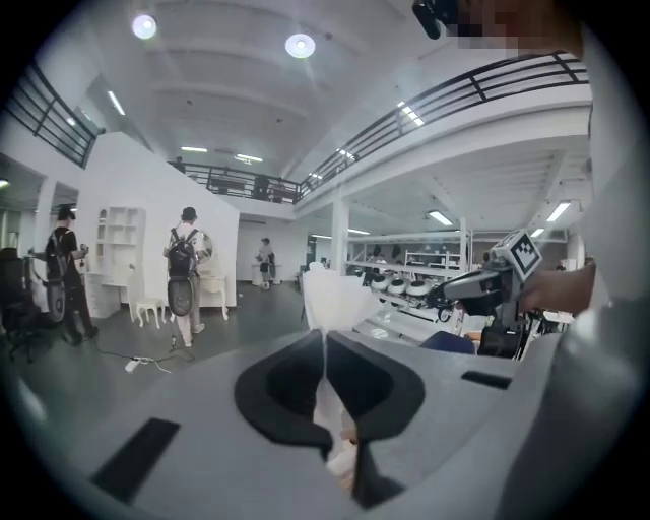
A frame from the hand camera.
### Give the depth of the point at (281, 332) relative to the camera. Answer in a sentence.
That's 2.2 m.

### Please verify whether the lens is less than 5 m from the point at (202, 307). Yes or no?
Yes

### What's the straight distance from the point at (202, 307) over to the point at (281, 332)? Tell me briefly.
Estimated: 1.9 m.

### How far away does the point at (456, 201) sit from the point where this was shot? Tell me briefly.
Approximately 2.7 m.

### Find the depth of the point at (412, 166). Tell me briefly.
Roughly 1.6 m from the viewpoint.

### How far away from the viewer does the point at (266, 120) sit? Tell me briefly.
4.0 m, roughly.

